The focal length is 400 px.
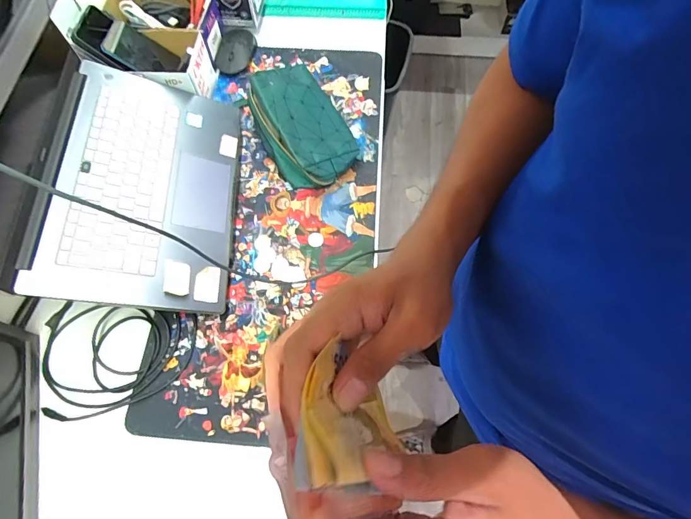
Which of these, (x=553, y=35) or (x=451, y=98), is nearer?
(x=553, y=35)

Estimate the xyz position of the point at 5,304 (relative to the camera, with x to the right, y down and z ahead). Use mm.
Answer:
(-417, 55, 494)

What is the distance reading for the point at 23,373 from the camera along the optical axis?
521 millimetres

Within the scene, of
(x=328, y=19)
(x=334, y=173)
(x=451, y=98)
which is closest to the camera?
(x=334, y=173)

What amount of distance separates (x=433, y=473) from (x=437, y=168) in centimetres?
149.8

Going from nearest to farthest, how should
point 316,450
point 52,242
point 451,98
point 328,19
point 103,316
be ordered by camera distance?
point 316,450
point 52,242
point 103,316
point 328,19
point 451,98

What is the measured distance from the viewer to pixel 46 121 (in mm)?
561

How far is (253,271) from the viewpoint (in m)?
0.583

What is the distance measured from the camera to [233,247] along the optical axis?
1.973ft

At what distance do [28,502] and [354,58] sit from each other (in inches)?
31.87

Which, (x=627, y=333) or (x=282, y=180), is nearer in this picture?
(x=627, y=333)

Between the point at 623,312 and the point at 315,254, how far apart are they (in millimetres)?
433

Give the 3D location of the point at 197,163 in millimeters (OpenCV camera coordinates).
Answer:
(-221, -142, 600)

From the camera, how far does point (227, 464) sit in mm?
493

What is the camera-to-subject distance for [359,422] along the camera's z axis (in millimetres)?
239

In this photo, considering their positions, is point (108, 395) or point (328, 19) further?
point (328, 19)

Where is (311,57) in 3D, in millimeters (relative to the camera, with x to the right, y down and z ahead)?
(-63, -375, 748)

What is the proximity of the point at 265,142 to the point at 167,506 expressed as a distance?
52.1 cm

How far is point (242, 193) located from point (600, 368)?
535 millimetres

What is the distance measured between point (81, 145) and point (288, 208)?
28.5 cm

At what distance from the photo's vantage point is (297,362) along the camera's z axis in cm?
22.1

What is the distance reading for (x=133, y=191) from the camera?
54.1cm

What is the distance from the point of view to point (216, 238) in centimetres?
57.4
